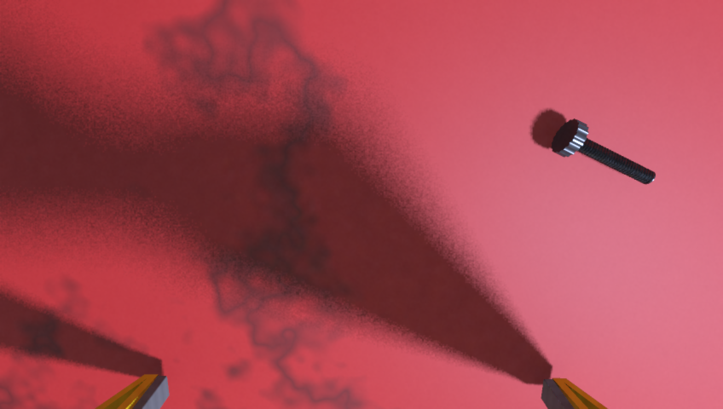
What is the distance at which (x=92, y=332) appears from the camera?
0.290ft

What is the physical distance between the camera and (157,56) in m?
0.072

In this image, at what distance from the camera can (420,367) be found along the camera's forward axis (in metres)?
0.090

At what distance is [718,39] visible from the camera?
71 mm

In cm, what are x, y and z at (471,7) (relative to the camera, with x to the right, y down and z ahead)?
(2.1, -3.7, 6.9)

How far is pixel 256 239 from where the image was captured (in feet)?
0.269

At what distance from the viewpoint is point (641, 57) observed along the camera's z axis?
0.235 ft

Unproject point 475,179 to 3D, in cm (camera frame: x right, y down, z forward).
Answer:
(2.4, -0.5, 7.8)

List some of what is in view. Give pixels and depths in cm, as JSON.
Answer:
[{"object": "bolt", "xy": [577, 141], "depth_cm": 6.9}]

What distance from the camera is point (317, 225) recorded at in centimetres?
8.1

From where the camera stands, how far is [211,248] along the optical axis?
0.082m
